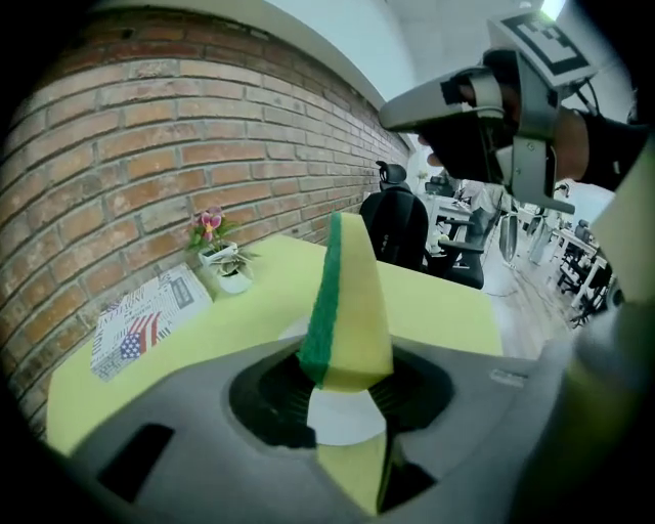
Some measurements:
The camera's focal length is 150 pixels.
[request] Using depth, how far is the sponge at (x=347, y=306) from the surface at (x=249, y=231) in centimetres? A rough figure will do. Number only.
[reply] 44
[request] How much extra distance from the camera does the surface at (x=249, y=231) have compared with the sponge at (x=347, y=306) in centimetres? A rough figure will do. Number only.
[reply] 34
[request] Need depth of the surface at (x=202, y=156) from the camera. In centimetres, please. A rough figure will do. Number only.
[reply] 25
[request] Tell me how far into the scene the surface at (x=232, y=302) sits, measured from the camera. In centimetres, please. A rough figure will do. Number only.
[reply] 23
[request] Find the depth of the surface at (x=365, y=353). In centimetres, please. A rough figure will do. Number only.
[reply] 7
